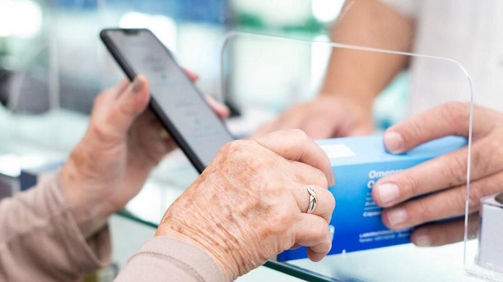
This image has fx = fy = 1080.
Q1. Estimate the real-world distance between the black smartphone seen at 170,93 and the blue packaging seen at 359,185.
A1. The distance from the black smartphone seen at 170,93 to the blue packaging seen at 359,185 is 22.5 centimeters.

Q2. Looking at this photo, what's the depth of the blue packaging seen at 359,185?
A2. As far as I can tell, the blue packaging seen at 359,185 is 72.4 centimeters from the camera.

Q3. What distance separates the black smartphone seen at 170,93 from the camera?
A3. The depth of the black smartphone seen at 170,93 is 88.4 centimeters.

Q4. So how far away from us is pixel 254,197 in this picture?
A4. The camera depth at pixel 254,197 is 66.7 centimeters.

